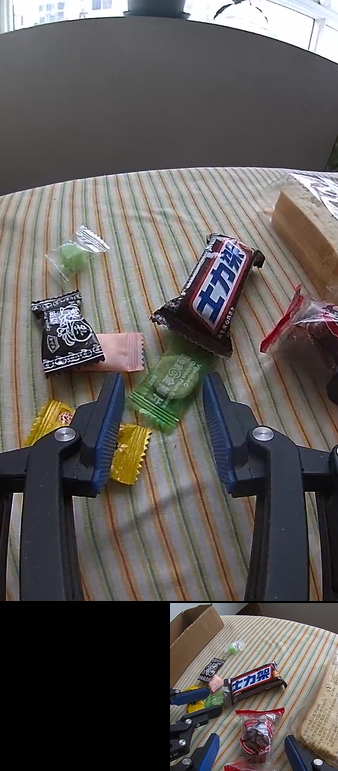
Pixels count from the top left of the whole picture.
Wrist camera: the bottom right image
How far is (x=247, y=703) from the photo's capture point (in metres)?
0.161

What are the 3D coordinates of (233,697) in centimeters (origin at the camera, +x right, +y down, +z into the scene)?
(-2.4, 1.2, 15.4)

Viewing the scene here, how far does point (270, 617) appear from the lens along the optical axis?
723 millimetres

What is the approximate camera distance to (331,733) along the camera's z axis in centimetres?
8.5

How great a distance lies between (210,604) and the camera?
0.223 m

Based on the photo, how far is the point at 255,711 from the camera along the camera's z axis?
0.447 feet

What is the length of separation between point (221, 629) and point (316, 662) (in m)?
0.212

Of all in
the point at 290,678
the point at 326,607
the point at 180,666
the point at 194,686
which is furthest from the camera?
the point at 326,607

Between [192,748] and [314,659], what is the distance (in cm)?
21.1

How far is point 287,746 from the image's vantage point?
0.329ft

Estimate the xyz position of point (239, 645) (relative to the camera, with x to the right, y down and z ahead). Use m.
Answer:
(-0.024, -0.070, 0.206)

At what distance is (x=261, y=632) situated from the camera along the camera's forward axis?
21.8 cm

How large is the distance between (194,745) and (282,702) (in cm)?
13.3

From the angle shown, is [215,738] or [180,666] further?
[180,666]

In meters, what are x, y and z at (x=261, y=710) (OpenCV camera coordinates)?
(0.009, 0.028, 0.151)

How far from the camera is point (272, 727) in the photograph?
0.115 metres

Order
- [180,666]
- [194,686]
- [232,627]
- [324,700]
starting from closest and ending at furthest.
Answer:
[324,700] < [194,686] < [180,666] < [232,627]

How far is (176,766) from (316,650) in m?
0.206

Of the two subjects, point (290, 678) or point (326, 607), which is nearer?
point (290, 678)

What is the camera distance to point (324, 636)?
175 millimetres

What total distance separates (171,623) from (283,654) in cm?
33.1

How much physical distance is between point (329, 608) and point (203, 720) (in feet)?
2.158

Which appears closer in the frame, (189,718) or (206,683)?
(189,718)
